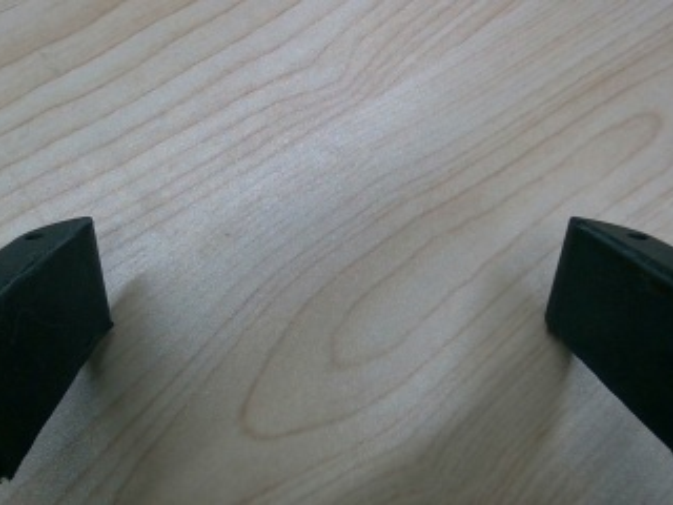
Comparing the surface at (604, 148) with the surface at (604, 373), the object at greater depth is the surface at (604, 148).
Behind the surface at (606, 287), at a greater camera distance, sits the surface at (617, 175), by 4 cm.
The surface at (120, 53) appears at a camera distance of 12 cm.
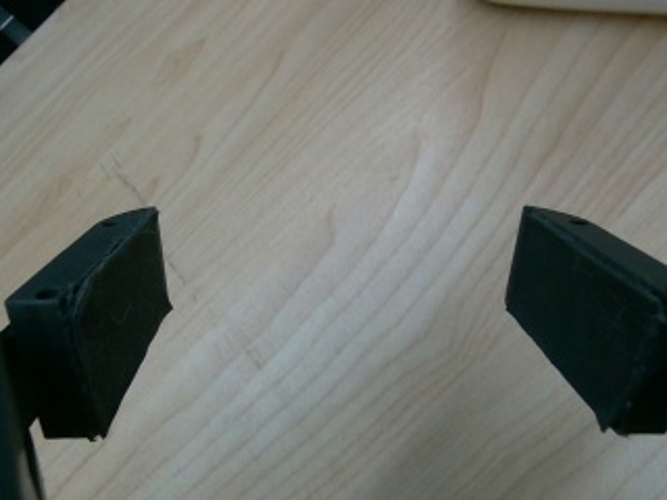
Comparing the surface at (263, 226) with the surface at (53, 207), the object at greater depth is the surface at (53, 207).
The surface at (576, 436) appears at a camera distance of 14 cm.
